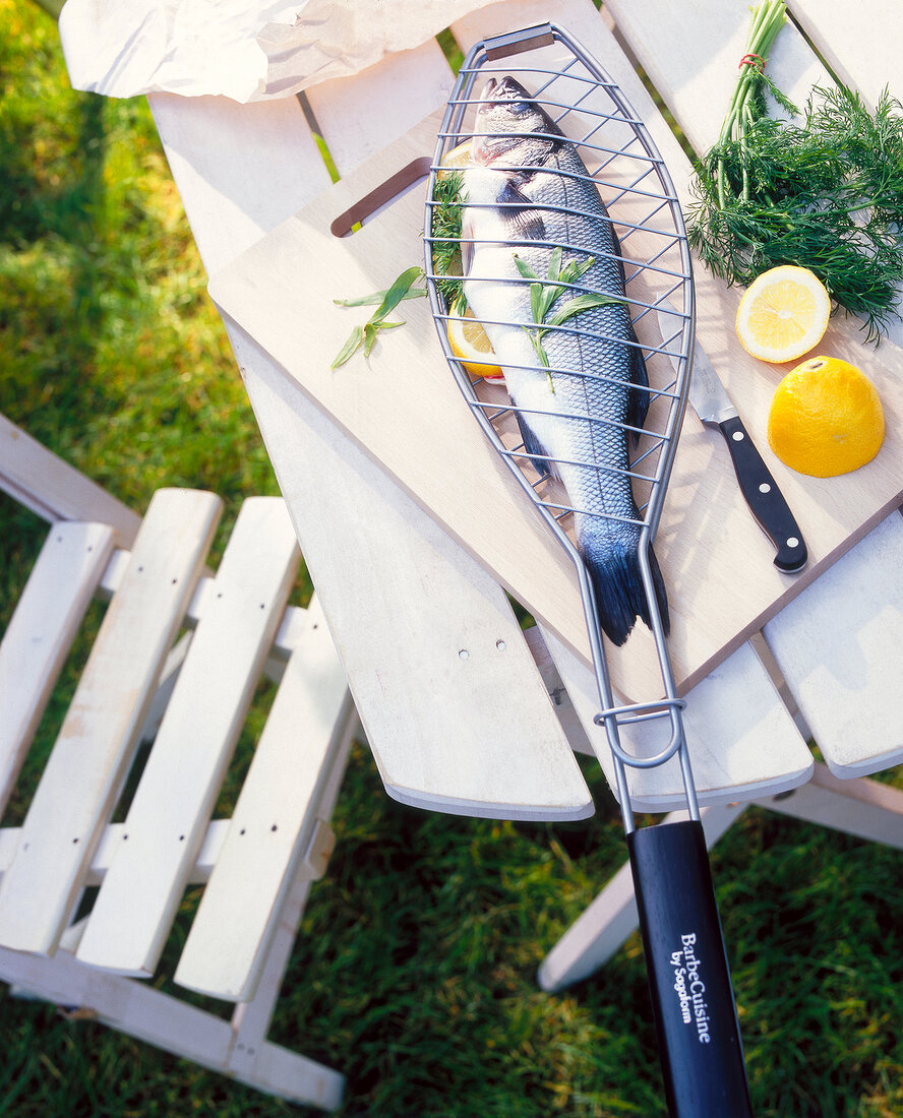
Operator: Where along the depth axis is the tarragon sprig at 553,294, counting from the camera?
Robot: ~80.6cm
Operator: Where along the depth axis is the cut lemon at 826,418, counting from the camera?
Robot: ~77.1cm
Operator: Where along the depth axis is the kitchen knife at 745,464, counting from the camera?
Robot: ~80.1cm
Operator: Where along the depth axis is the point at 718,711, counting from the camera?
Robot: ~77.0cm
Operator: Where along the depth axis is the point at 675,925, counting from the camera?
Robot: ~68.0cm
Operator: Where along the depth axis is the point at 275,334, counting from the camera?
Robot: ~87.2cm
